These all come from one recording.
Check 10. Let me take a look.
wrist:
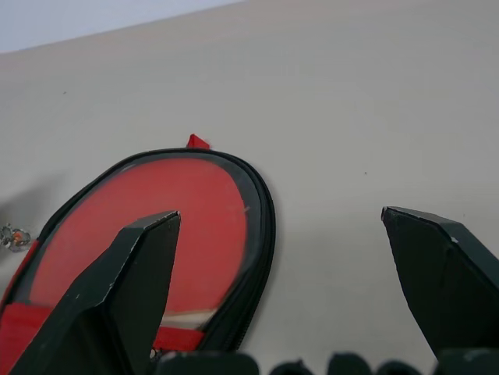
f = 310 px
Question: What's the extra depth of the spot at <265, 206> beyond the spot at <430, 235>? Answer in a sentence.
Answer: The spot at <265, 206> is more remote from the camera than the spot at <430, 235> by 111mm.

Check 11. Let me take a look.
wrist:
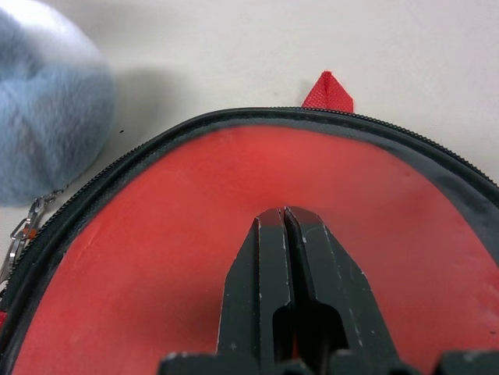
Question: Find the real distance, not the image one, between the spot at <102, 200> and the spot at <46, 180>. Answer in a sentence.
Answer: As the crow flies, the spot at <102, 200> to the spot at <46, 180> is 29mm.

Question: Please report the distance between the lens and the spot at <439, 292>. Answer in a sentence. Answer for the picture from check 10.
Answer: From where the picture was taken, the spot at <439, 292> is about 73mm away.

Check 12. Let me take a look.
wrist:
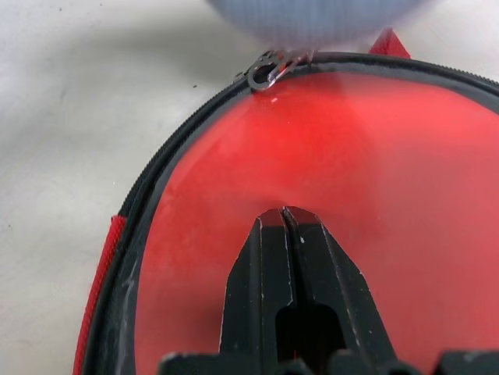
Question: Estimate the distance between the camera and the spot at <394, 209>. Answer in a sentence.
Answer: The distance between the lens and the spot at <394, 209> is 101mm.

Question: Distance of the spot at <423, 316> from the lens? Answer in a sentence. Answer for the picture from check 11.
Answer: The z-distance from the camera to the spot at <423, 316> is 90mm.

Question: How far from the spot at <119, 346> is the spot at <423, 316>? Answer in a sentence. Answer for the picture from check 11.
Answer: The direct distance between the spot at <423, 316> and the spot at <119, 346> works out to 91mm.

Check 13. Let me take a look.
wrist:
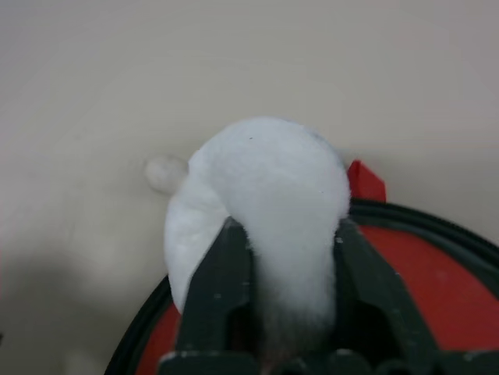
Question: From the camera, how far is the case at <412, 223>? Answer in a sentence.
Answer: The range from the camera to the case at <412, 223> is 136mm.

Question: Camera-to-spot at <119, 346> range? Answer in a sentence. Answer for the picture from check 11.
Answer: The distance between the lens and the spot at <119, 346> is 91mm.

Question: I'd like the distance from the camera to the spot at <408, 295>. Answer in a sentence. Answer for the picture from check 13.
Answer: The z-distance from the camera to the spot at <408, 295> is 60mm.

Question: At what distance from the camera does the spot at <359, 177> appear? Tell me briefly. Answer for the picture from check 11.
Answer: From the lens, the spot at <359, 177> is about 114mm away.

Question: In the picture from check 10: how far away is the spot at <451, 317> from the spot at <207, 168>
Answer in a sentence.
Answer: Measured point to point, the spot at <207, 168> and the spot at <451, 317> are 180mm apart.

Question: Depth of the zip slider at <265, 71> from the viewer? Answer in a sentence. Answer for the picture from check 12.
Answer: The estimated depth of the zip slider at <265, 71> from the camera is 126mm.

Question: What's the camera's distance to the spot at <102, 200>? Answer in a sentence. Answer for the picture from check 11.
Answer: The distance between the lens and the spot at <102, 200> is 112mm.

